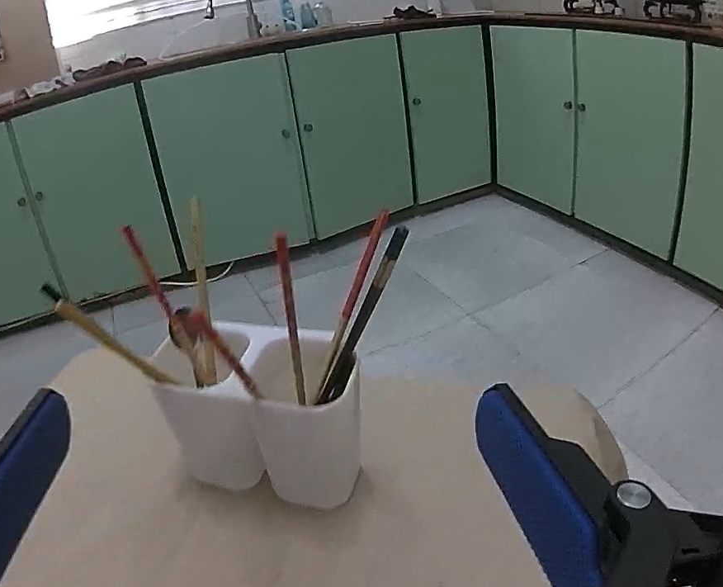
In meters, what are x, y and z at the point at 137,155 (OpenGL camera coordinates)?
(-0.711, 0.438, -1.465)

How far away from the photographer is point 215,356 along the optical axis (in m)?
0.372

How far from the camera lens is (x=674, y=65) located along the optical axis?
1.177 metres

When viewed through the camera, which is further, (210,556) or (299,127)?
(299,127)

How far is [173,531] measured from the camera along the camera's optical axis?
13.98 inches

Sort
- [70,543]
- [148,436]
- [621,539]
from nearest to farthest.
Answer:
1. [621,539]
2. [70,543]
3. [148,436]

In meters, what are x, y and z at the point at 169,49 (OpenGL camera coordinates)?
(-0.775, 1.014, -1.823)

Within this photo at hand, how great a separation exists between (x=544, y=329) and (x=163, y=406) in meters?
1.219

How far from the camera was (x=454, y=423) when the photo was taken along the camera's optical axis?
1.458ft

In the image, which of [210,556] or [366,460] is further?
[366,460]

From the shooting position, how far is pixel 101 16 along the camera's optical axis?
163.6 cm

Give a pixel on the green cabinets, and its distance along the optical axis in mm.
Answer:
(355, 129), 1763 mm

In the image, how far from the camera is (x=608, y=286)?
1504 millimetres

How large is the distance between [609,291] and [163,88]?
5.103ft

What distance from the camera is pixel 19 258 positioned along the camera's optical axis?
4.643 feet

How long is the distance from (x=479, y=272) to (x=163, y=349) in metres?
1.426

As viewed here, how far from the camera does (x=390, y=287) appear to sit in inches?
64.75

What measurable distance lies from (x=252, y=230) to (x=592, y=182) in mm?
1249
